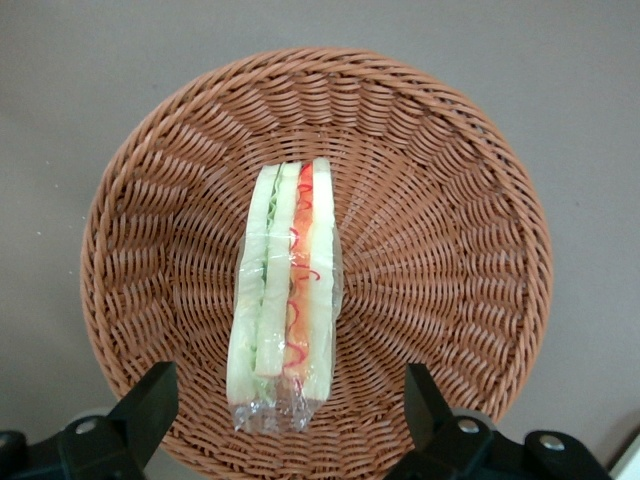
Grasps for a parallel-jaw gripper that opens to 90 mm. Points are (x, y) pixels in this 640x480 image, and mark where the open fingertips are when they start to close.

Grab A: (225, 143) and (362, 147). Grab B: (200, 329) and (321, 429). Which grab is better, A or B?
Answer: B

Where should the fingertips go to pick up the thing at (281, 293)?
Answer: [[221, 301], [346, 330]]

